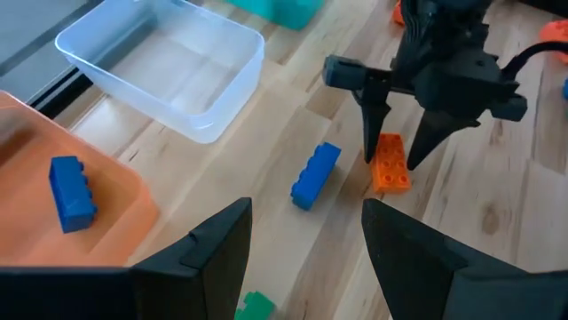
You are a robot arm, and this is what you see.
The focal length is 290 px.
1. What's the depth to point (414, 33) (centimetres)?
About 23.2 centimetres.
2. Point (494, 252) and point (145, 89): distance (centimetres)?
About 42.5 centimetres.
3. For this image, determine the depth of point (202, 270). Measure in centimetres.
About 5.7 centimetres.
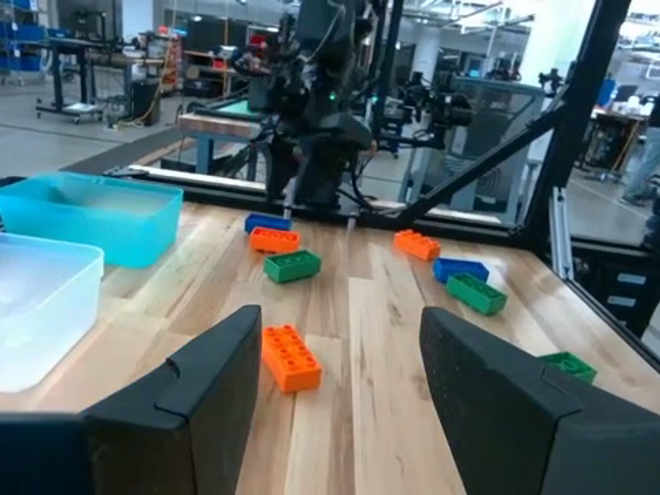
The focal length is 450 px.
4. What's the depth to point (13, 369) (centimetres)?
About 29.4 centimetres.
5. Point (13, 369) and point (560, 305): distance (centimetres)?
About 58.6 centimetres.
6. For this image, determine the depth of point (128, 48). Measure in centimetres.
About 415.4 centimetres.
